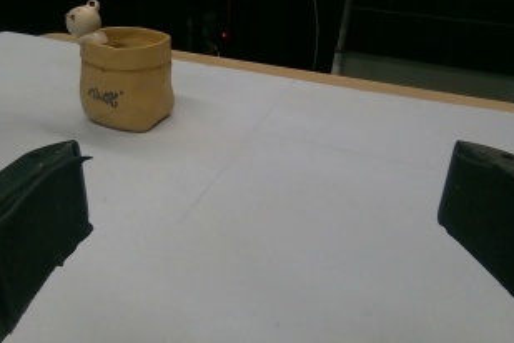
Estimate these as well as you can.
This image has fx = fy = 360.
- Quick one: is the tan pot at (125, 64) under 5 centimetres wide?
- No
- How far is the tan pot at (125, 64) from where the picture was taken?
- The tan pot at (125, 64) sits about 29.1 centimetres away.
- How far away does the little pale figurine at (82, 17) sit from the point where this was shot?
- I'd say 29.1 centimetres.
